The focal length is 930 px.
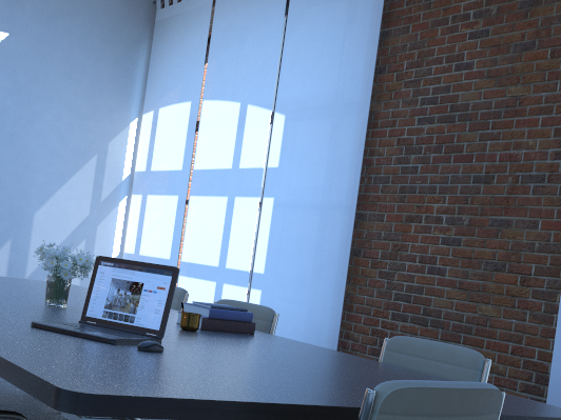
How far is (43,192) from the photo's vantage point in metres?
9.37

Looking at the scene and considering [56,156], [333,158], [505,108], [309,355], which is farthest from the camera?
[56,156]

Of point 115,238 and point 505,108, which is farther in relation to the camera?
point 115,238

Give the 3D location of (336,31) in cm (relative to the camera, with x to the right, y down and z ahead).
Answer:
(42, -135, 722)

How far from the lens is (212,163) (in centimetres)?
849

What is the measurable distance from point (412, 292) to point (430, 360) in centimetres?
237

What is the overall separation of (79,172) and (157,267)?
254 inches

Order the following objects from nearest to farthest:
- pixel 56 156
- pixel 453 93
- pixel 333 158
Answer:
pixel 453 93 → pixel 333 158 → pixel 56 156

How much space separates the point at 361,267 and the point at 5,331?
157 inches

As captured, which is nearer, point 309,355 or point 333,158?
point 309,355

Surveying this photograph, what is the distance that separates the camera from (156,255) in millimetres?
9150

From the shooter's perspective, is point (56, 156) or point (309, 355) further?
point (56, 156)

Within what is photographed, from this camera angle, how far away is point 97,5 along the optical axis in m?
9.66

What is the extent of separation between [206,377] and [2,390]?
4.35 m

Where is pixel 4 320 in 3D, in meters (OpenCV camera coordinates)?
(-1.01, 0.40, 3.33)

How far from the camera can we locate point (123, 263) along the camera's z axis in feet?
11.3

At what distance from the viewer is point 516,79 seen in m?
5.78

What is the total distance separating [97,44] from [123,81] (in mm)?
474

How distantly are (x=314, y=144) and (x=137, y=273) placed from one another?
3.97 metres

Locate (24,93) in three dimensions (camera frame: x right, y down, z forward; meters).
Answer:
(-2.57, -1.18, 9.24)

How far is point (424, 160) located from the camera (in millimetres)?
6328

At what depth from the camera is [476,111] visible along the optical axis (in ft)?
19.7

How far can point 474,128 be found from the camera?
601cm
